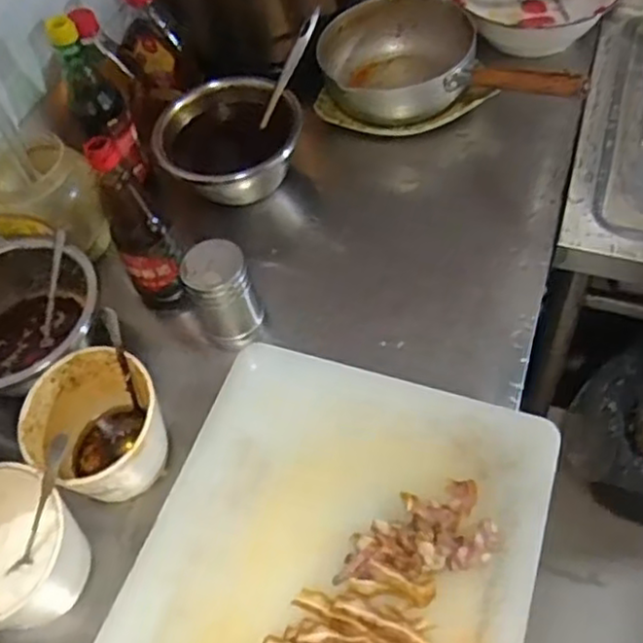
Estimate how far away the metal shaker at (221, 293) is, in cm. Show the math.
Edges: (203, 240), (239, 346)
True size ≈ 11.3 cm
Size in the image = √((239 − 203)² + (346 − 240)²) = 112 px
Focal length ≈ 700 px
Depth = focal length × true size ÷ size in the image = 700 × 11.3 ÷ 112 = 70.6 cm
